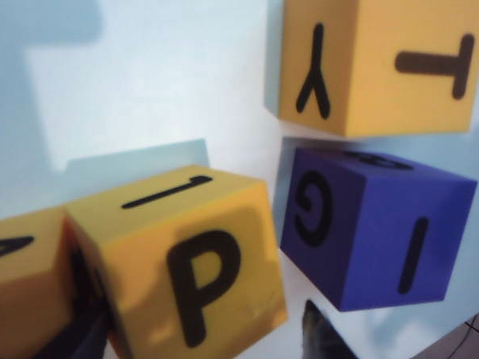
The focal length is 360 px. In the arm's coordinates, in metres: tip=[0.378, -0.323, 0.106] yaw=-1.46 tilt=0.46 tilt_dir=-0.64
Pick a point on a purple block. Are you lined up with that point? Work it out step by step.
Purple block: pixel (376, 221)
Where the gripper would land: (199, 301)
Offset right in the picture ≈ 0.062 m
Offset up in the picture ≈ 0.016 m
Picture right, in the arm's axes = (cos(yaw), sin(yaw)) = (cos(-1.46), sin(-1.46)) = (0.111, -0.994)
Picture up, in the arm's axes = (-sin(yaw), cos(yaw)) = (0.994, 0.111)
Move = offset right · picture right + offset up · picture up = 0.062 · (0.111, -0.994) + 0.016 · (0.994, 0.111) = (0.023, -0.060) m
New position = tip + move = (0.378, -0.323) + (0.023, -0.060) = (0.401, -0.383) m
Length of the move = √(0.023² + (-0.060)²) = 0.064 m
Lined up (within 0.02 m)? 0.064 ≥ 0.02, so no
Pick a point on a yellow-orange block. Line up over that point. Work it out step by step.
Yellow-orange block: pixel (26, 285)
Where the gripper would land: (199, 301)
Offset right in the picture ≈ -0.042 m
Offset up in the picture ≈ 0.008 m
Picture right, in the arm's axes = (cos(yaw), sin(yaw)) = (cos(-1.46), sin(-1.46)) = (0.111, -0.994)
Picture up, in the arm's axes = (-sin(yaw), cos(yaw)) = (0.994, 0.111)
Move = offset right · picture right + offset up · picture up = -0.042 · (0.111, -0.994) + 0.008 · (0.994, 0.111) = (0.003, 0.043) m
New position = tip + move = (0.378, -0.323) + (0.003, 0.043) = (0.381, -0.280) m
Length of the move = √(0.003² + 0.043²) = 0.043 m
Lined up before moving (within 0.02 m)? 0.043 ≥ 0.02, so no
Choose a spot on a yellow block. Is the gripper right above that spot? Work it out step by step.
Yellow block: pixel (177, 243)
Where the gripper would land: (199, 301)
Offset right in the picture ≈ -0.006 m
Offset up in the picture ≈ 0.017 m
Picture right, in the arm's axes = (cos(yaw), sin(yaw)) = (cos(-1.46), sin(-1.46)) = (0.111, -0.994)
Picture up, in the arm's axes = (-sin(yaw), cos(yaw)) = (0.994, 0.111)
Move = offset right · picture right + offset up · picture up = -0.006 · (0.111, -0.994) + 0.017 · (0.994, 0.111) = (0.016, 0.008) m
New position = tip + move = (0.378, -0.323) + (0.016, 0.008) = (0.394, -0.315) m
Length of the move = √(0.016² + 0.008²) = 0.018 m
Lined up (within 0.02 m)? 0.018 < 0.02, so yes
